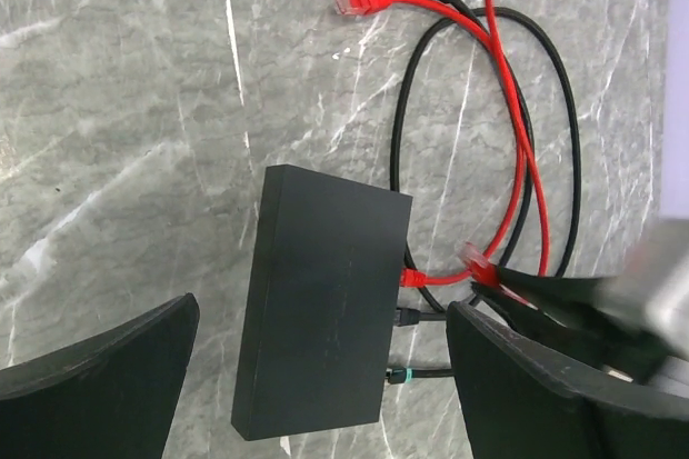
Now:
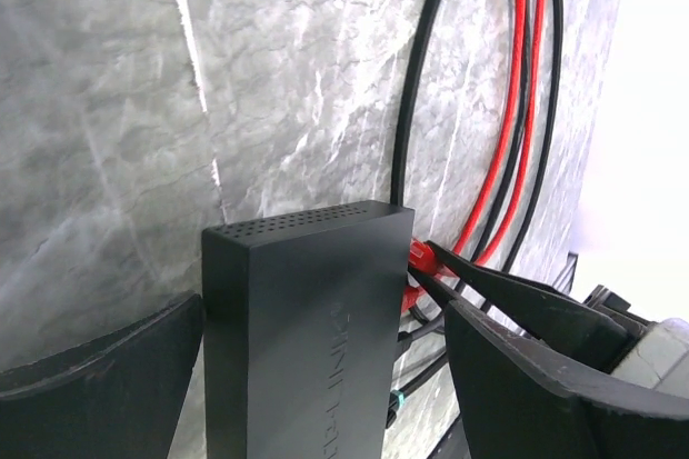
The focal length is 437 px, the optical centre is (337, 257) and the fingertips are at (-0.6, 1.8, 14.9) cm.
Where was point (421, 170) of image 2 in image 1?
[418, 179]
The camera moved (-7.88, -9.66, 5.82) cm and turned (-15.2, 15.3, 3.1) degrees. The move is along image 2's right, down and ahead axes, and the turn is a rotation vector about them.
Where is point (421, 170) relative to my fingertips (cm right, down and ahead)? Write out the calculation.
In image 1: (418, 179)
Lens distortion: small
With the camera's turn undone = (418, 179) rotated by (15.2, -15.3, -3.1) degrees = (294, 50)
Shift in x = 294 - 421 = -127 px
Pixels from centre = 294 - 337 = -43 px
Depth = (focal length * move right - pixels from centre * move ahead) / shift = (437 * (-7.88) - (-43) * 5.82) / (-127) = (-3443.56 - (-250.26)) / (-127) = -3193.3 / (-127) = 25.1 cm
Right of the camera = (x - centre x) * depth / focal length = (421 - 337) * 25.1 / 437 = 4.8 cm
Down from the camera = (y - centre y) * depth / focal length = (170 - 257) * 25.1 / 437 = -5.0 cm
Offset = (right, down, depth) - fingertips = (4.8, -5.0, 25.1) - (-0.6, 1.8, 14.9) = (5.4, -6.8, 10.2) cm
Is that point where the fingertips would close? no
